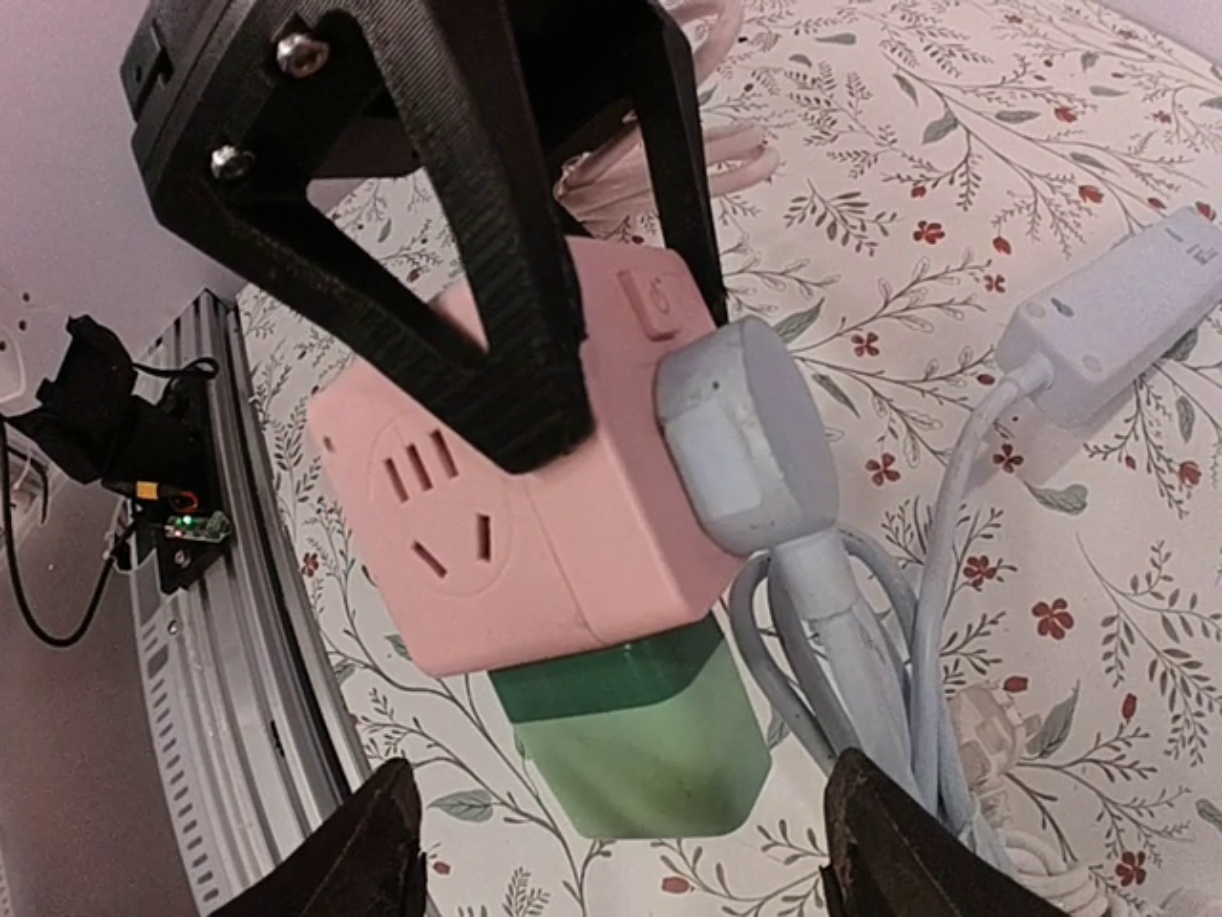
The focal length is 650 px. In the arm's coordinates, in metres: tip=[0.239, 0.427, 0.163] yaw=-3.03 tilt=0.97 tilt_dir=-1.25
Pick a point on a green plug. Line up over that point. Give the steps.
Green plug: at (644, 736)
Spot straight below the gripper: (643, 790)
Gap right in the picture ~ 0.002 m
Gap up in the picture ~ 0.009 m
Picture right, in the arm's axes = (cos(yaw), sin(yaw)) = (cos(-3.03), sin(-3.03)) = (-0.994, -0.111)
Picture up, in the arm's axes = (-sin(yaw), cos(yaw)) = (0.111, -0.994)
Move = gap right * picture right + gap up * picture up = 0.002 * (-0.994, -0.111) + 0.009 * (0.111, -0.994) = (-0.001, -0.009) m
Target = tip + move = (0.239, 0.427) + (-0.001, -0.009) = (0.238, 0.418) m
Distance to move = sqrt((-0.001)**2 + (-0.009)**2) = 0.009 m
Lined up to begin with (within 0.02 m)? 0.009 < 0.02, so yes
